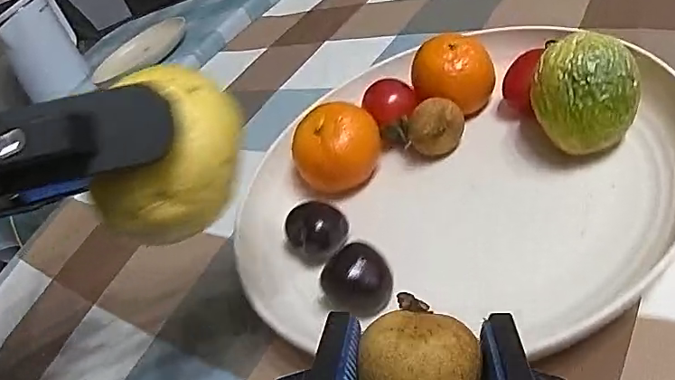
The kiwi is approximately 26 mm in width.
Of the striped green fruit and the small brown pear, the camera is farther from the striped green fruit.
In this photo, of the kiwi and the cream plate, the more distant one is the kiwi.
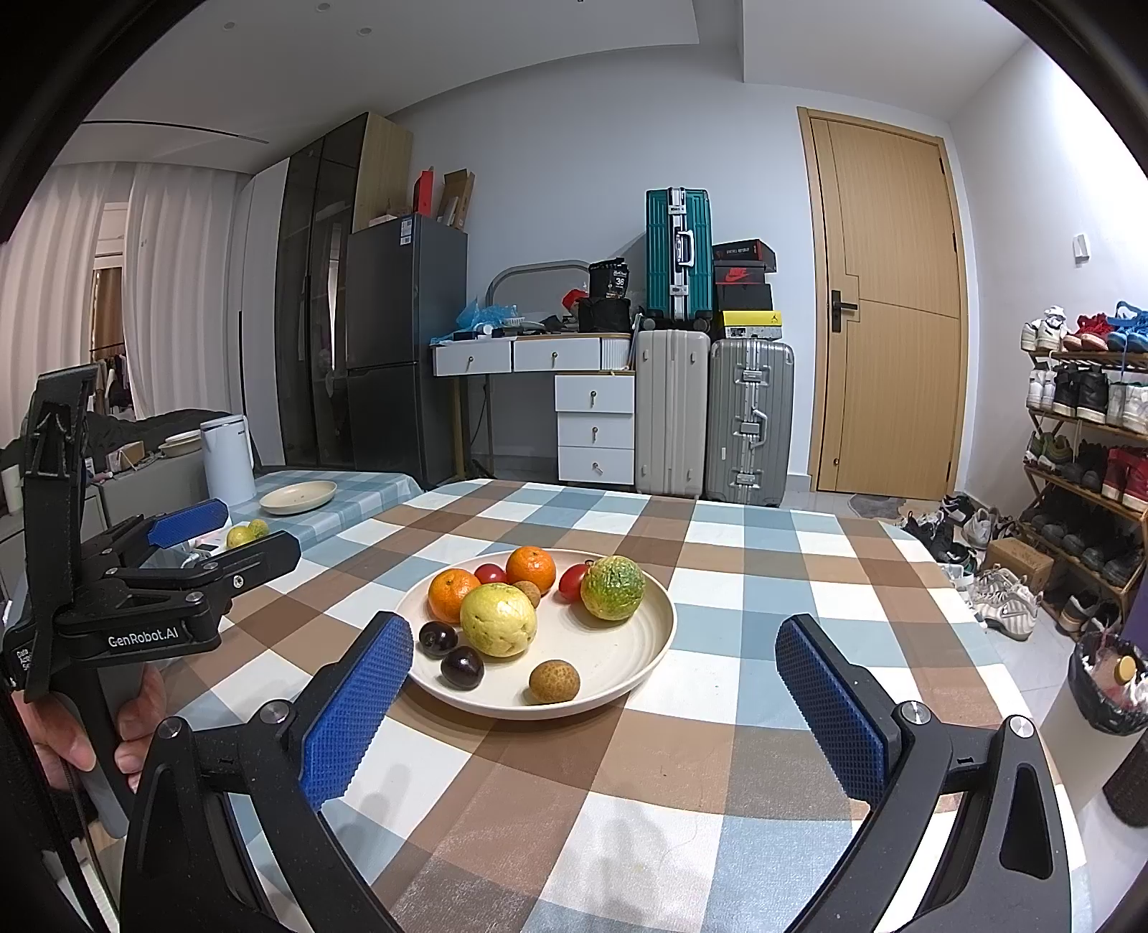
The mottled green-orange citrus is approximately 47 mm in width.
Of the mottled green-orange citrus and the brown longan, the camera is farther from the mottled green-orange citrus.
